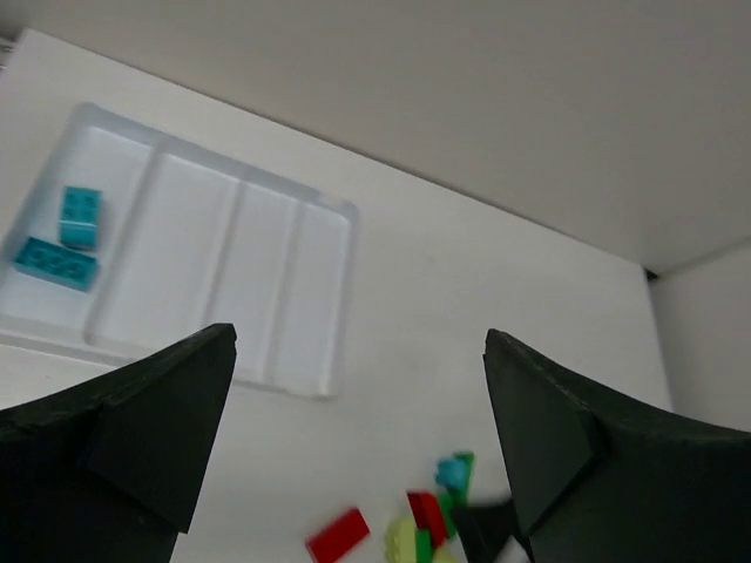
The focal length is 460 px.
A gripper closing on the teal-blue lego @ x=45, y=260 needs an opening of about 0.035 metres.
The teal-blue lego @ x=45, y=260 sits 0.441 metres from the camera.
